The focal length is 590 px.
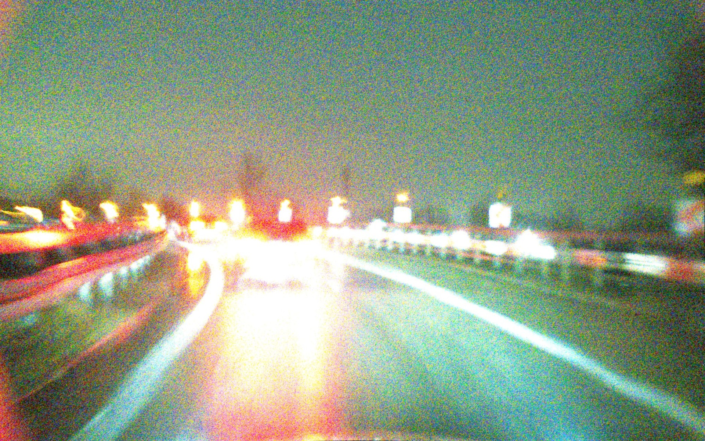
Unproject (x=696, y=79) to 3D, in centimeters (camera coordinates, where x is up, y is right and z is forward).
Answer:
(367, 952, 1671)

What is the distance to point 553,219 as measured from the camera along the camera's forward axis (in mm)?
16905

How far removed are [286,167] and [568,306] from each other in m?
31.1

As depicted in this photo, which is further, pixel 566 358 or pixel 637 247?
pixel 637 247

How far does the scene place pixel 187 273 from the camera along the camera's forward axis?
14672 mm

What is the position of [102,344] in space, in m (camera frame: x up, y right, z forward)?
(-1.39, -2.92, 6.78)

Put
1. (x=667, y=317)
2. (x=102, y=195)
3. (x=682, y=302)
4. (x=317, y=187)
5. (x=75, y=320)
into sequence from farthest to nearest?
(x=102, y=195) → (x=317, y=187) → (x=682, y=302) → (x=667, y=317) → (x=75, y=320)

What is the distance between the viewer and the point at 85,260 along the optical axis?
7.68 metres

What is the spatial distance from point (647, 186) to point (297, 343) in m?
6.86

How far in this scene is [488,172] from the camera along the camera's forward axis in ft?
57.6

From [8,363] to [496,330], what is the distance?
5.49 meters

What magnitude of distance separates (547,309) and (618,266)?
268 centimetres

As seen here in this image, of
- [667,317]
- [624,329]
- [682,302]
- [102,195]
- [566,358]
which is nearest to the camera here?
[566,358]

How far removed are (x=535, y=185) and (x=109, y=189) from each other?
5576 centimetres

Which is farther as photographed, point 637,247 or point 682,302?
point 637,247

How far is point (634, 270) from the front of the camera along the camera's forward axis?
10.9 metres

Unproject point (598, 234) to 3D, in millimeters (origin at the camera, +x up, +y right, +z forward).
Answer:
(-356, 5086, 12556)

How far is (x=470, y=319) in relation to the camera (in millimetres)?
8574

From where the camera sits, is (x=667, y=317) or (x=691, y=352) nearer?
(x=691, y=352)

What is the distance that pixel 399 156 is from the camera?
25075mm

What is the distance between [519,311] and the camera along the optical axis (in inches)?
362

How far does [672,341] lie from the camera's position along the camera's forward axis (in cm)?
720

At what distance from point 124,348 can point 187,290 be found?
17.2 feet
